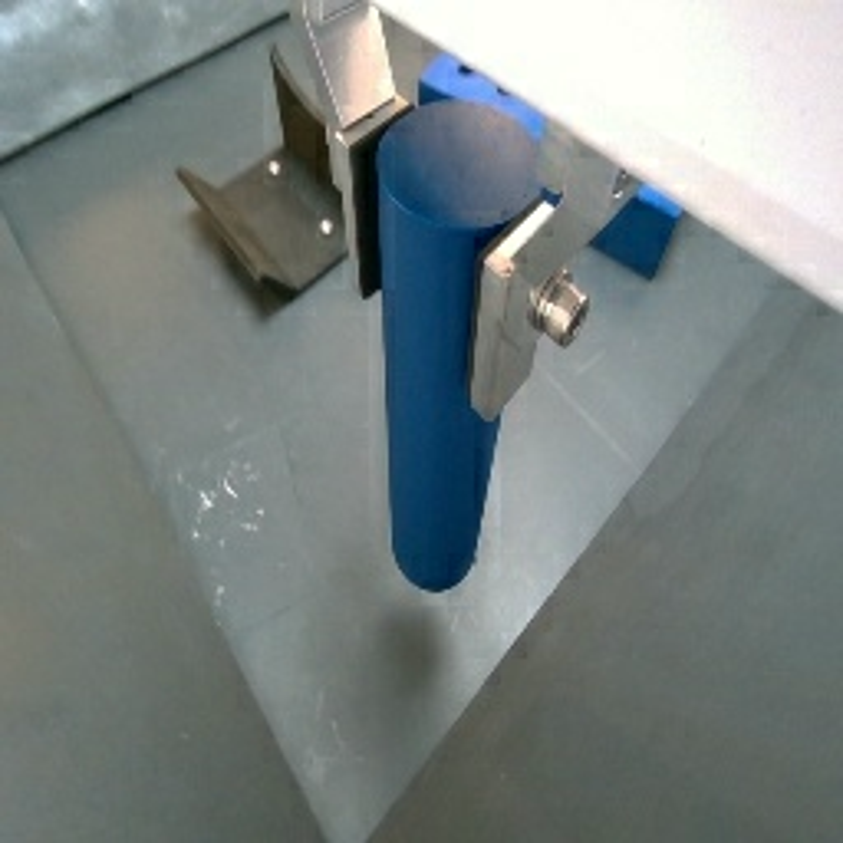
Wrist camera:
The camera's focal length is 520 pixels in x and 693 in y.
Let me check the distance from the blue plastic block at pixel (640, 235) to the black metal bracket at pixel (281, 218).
about 28.9 cm
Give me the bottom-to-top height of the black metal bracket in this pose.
about 5.3 cm
